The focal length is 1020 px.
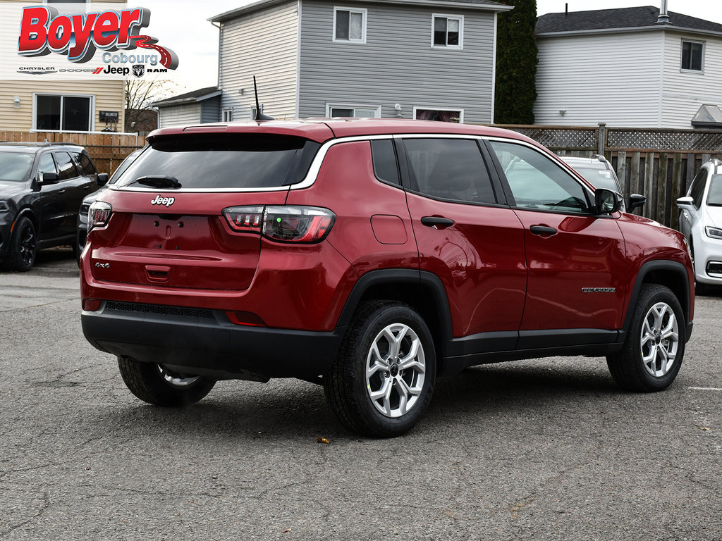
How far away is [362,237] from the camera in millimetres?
5336

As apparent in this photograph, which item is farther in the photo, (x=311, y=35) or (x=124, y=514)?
(x=311, y=35)

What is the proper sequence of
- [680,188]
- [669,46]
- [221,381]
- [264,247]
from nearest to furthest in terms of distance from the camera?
[264,247] → [221,381] → [680,188] → [669,46]

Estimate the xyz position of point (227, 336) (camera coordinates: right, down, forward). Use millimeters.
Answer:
(-676, 334, 5141)

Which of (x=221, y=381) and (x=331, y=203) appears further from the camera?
(x=221, y=381)

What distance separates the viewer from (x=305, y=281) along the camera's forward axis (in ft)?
16.8

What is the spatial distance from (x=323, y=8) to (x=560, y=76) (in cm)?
1319

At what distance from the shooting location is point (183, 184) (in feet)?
18.0

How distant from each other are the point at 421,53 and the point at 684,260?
28379mm

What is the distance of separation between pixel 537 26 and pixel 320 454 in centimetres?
4175

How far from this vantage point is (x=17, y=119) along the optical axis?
30891mm

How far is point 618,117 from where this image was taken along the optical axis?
41438mm

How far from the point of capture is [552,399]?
6.97 metres

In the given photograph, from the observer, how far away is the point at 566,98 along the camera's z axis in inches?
1686

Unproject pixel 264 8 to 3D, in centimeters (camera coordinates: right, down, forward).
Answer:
(-342, -931, 3612)

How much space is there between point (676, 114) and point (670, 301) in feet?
117

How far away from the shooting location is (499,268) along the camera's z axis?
6.09 meters

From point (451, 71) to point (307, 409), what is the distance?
30.0 metres

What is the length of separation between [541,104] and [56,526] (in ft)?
136

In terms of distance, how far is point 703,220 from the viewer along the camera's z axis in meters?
14.8

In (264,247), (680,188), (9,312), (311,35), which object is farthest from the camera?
(311,35)

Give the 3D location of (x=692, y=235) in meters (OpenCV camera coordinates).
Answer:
(4.87, -0.51, 14.95)

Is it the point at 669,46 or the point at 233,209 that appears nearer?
the point at 233,209
